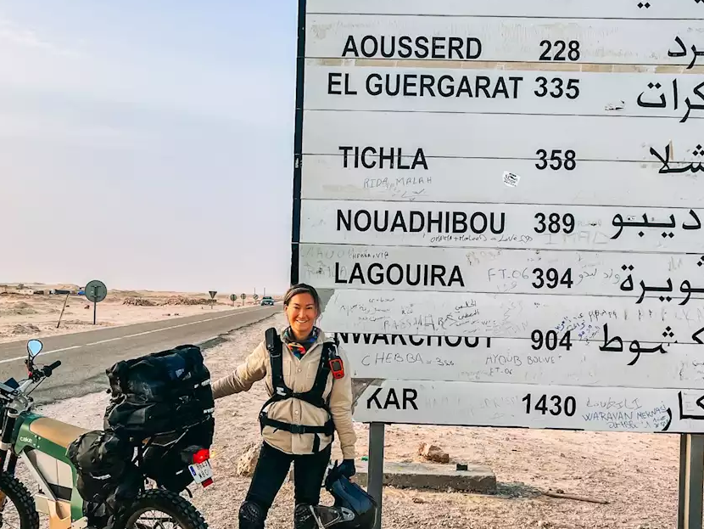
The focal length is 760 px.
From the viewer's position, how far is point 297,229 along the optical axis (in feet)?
17.4

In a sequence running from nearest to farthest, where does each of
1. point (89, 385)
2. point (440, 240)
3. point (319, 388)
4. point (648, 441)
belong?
1. point (319, 388)
2. point (440, 240)
3. point (648, 441)
4. point (89, 385)

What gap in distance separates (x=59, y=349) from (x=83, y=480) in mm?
17986

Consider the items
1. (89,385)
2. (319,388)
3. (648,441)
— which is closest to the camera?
(319,388)

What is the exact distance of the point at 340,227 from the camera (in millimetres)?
5328

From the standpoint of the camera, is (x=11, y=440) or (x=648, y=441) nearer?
(x=11, y=440)

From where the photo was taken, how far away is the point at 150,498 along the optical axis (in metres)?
4.05

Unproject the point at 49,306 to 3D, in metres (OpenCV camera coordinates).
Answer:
(-22.81, 3.14, 55.76)

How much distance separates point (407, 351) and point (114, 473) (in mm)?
2186

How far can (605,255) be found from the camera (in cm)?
535

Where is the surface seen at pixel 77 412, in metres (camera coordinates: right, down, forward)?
(-4.04, 2.17, 10.82)

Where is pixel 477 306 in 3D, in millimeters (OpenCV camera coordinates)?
(875, 301, 5326)

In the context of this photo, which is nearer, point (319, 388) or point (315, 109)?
point (319, 388)

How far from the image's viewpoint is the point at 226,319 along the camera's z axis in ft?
153

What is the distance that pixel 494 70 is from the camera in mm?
5403

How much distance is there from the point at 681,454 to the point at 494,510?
6.34 ft

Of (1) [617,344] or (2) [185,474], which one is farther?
(1) [617,344]

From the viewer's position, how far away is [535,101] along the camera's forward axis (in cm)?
539

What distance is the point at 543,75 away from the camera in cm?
541

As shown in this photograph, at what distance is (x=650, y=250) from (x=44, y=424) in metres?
4.22

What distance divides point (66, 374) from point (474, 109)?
1228cm

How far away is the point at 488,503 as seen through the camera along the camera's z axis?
23.5 ft

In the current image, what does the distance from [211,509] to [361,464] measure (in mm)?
2115
